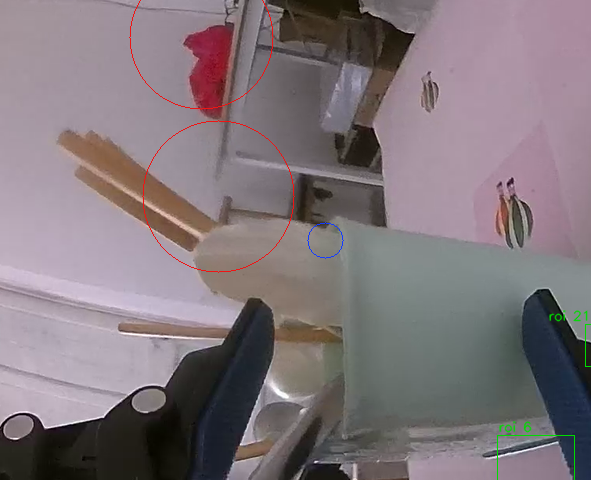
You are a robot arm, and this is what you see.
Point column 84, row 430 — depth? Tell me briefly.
Around 8.0 cm.
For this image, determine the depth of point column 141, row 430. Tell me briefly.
7.4 cm from the camera.
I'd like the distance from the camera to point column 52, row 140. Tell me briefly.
Roughly 216.1 cm from the viewpoint.
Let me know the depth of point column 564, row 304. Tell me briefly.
Estimated at 12.2 cm.
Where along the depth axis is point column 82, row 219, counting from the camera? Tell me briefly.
Looks like 203.6 cm.
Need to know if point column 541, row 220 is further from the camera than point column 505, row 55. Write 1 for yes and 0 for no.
0
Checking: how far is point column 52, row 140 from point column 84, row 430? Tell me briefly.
Straight line: 245.0 cm.
